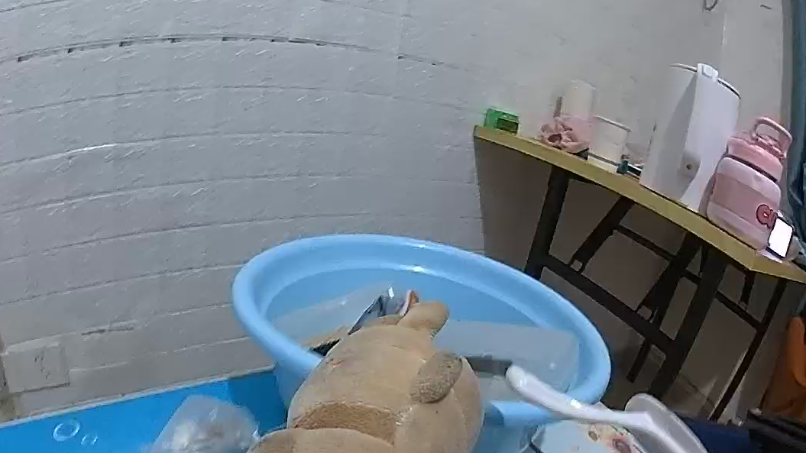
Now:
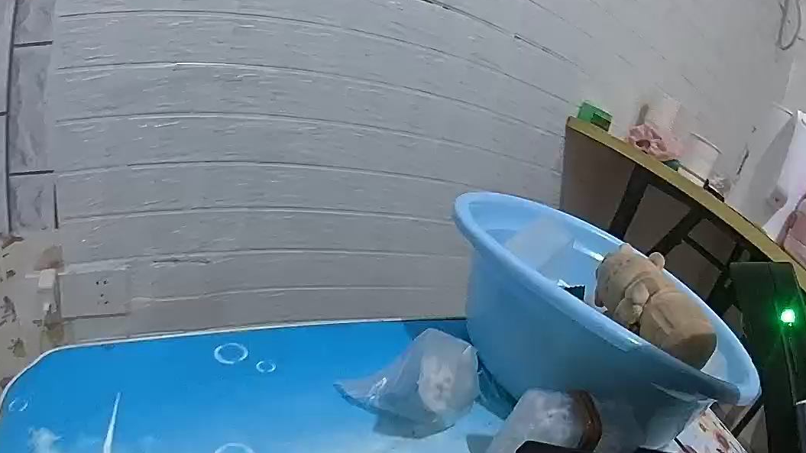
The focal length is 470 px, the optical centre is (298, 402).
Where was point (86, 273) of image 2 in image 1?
[25, 352]
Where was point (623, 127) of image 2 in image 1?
[535, 124]
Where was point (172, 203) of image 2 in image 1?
[88, 279]
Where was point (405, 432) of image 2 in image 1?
out of view
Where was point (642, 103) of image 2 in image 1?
[556, 96]
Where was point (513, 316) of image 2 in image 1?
[283, 368]
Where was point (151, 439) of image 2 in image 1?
out of view
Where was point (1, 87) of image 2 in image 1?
out of view
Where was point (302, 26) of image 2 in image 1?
[179, 94]
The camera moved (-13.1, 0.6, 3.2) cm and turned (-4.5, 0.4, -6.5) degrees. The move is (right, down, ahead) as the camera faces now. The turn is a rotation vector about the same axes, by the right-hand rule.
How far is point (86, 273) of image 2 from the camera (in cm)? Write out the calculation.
Same point in image 1: (25, 352)
Lens distortion: too large to triangulate
Depth by eye ≈ 66.9 cm
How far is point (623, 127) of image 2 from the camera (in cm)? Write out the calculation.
Same point in image 1: (535, 124)
Lens distortion: too large to triangulate
Depth by eye ≈ 71.4 cm
